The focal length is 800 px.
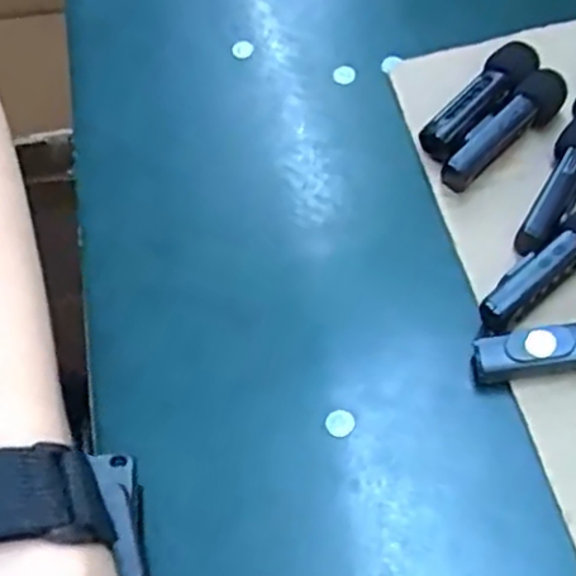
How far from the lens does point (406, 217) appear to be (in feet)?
1.068

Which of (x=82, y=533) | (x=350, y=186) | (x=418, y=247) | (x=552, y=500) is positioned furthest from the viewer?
(x=350, y=186)

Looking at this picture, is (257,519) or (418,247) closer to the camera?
(257,519)

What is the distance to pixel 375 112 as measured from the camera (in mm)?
361

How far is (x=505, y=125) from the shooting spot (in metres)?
0.324

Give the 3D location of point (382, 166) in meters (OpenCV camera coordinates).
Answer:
(0.041, -0.051, 0.343)

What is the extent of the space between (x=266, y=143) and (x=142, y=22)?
11.8 cm

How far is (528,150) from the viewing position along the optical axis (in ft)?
1.083

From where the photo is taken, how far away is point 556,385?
277 millimetres

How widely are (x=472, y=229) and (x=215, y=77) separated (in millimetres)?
165

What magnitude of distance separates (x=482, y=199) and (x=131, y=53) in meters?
0.210

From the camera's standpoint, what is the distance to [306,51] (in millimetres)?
392

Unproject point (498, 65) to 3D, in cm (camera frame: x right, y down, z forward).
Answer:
(8.9, -9.3, 34.2)

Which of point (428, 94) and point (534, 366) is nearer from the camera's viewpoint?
point (534, 366)

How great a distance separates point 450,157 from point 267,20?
0.140 m

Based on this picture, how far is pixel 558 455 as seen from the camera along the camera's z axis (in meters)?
0.265

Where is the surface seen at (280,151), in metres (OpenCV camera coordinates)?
(-0.003, -0.061, 0.371)

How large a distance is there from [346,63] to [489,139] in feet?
0.279

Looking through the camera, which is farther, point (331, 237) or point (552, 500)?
point (331, 237)

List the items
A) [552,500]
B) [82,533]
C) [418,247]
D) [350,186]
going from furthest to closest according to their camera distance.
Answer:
[350,186]
[418,247]
[552,500]
[82,533]

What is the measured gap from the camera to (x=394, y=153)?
34.4cm

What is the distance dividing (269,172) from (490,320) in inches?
5.22

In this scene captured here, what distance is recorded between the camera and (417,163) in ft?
1.102
